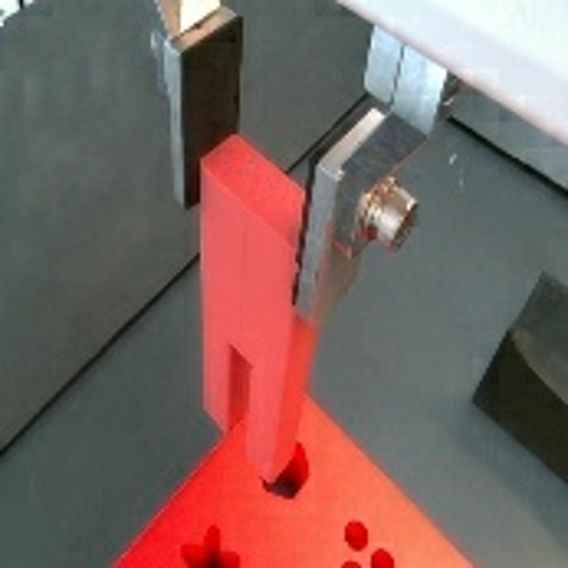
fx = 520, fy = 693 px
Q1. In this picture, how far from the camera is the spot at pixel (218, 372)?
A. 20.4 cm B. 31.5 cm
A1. A

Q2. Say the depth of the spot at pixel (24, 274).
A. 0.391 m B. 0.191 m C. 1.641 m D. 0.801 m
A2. A

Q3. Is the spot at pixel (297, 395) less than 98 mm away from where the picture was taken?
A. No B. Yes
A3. A

